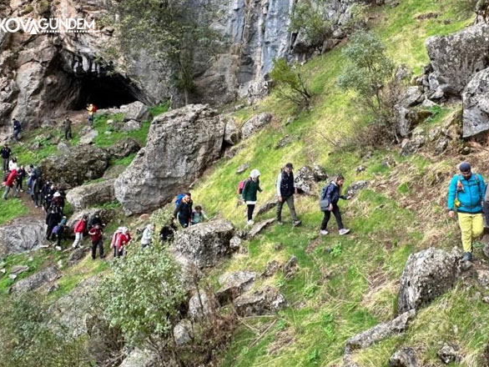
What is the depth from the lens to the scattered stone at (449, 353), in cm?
575.4
